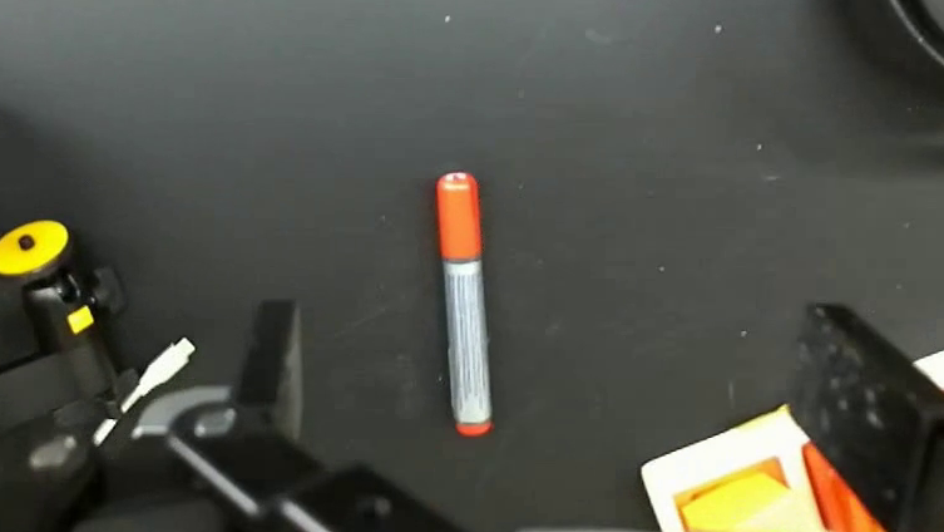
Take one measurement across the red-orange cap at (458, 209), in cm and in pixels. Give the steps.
True size: about 4.0 cm
Edges: (456, 172), (461, 260)
Size in pixels = sqrt((461 - 456)^2 + (260 - 172)^2) = 88 px
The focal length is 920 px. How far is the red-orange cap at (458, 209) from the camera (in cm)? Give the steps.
Distance from the camera = focal length * true size / size in pixels = 920 * 4.0 / 88 = 41.8 cm
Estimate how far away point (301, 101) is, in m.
0.41
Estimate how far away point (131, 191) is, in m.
0.42
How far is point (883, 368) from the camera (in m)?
0.13
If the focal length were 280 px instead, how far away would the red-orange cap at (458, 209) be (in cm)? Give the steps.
Distance from the camera = focal length * true size / size in pixels = 280 * 4.0 / 88 = 12.7 cm
